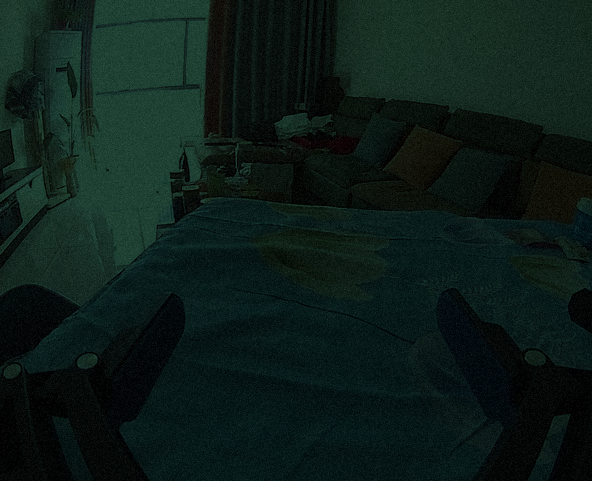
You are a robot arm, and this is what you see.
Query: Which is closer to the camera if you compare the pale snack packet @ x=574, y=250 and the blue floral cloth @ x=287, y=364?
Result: the blue floral cloth
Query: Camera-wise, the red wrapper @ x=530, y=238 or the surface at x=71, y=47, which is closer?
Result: the red wrapper @ x=530, y=238
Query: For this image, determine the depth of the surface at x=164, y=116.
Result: 337.8 centimeters
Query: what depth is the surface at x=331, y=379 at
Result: 19.1 centimeters
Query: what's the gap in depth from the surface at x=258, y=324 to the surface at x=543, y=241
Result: 13.0 centimeters
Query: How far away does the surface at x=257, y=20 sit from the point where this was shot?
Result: 296.7 centimeters
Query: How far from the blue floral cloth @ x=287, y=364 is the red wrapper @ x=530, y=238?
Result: 40.8 centimeters
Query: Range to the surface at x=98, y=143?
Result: 297.4 centimeters
